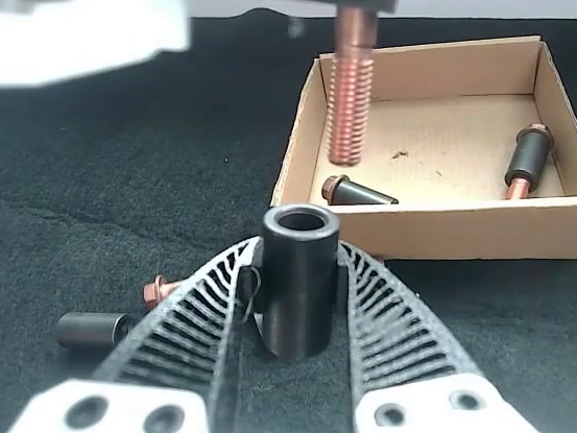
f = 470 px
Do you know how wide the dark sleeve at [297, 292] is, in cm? 1.9 cm
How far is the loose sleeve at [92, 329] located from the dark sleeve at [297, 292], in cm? 17.8 cm
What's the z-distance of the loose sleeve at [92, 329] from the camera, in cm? 24.8 cm
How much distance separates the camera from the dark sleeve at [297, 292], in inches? 4.7 in
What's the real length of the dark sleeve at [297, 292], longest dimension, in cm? 4.2 cm
